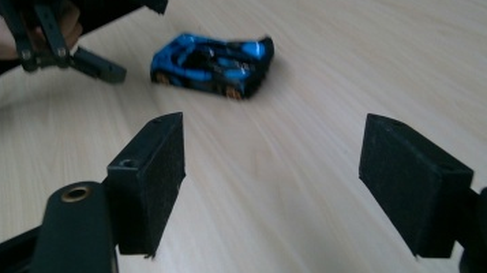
how long is the toy car at (x=201, y=63)
I need it in cm. No need to be exact. Reply in plain English.
My estimate is 13 centimeters.

